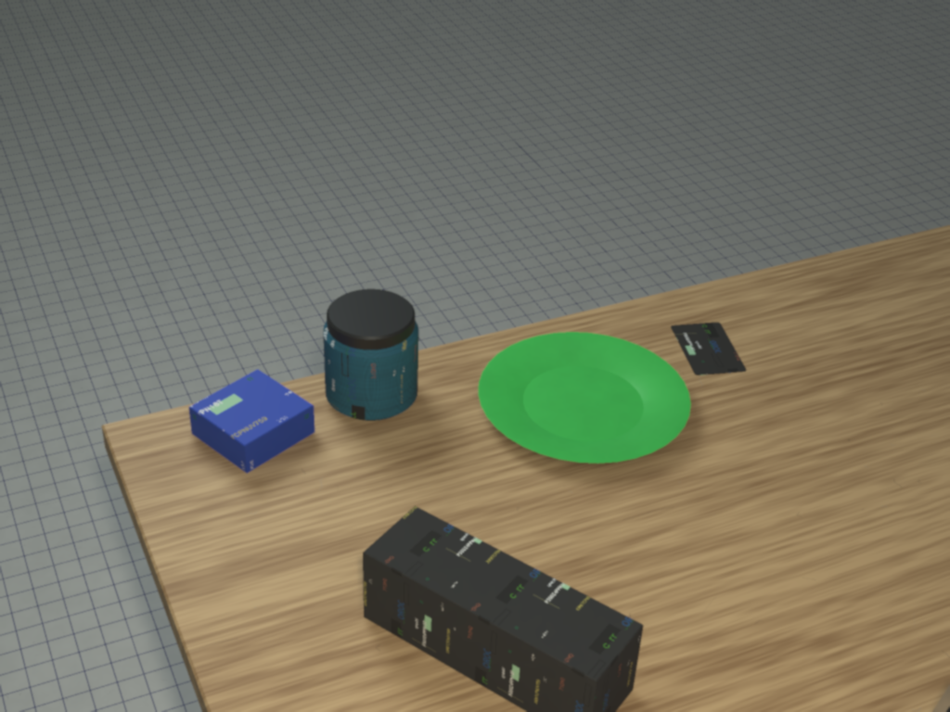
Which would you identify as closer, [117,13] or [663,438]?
[663,438]

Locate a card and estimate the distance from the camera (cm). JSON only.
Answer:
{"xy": [708, 349], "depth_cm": 138.5}

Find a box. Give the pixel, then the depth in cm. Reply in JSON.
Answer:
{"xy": [498, 618], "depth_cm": 98.4}

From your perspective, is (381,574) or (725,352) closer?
(381,574)

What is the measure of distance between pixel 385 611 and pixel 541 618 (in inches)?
5.34

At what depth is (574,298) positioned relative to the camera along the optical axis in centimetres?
306.2

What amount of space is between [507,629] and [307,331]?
1.999 meters

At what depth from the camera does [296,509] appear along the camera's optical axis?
1173 mm

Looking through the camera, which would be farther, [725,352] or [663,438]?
[725,352]

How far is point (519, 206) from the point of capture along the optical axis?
11.107 ft

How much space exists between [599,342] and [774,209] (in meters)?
2.174

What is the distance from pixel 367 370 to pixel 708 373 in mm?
349

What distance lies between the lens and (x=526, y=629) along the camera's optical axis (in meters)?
0.977

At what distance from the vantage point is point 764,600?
3.635 feet

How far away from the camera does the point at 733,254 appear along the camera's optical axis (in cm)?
324.0

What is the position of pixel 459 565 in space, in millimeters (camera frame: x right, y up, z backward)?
(-11, -158, -1025)

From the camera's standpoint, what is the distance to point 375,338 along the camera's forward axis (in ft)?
3.989

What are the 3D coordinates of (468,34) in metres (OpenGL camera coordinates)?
(-0.022, 0.994, -4.222)

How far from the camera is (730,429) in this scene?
128.3cm
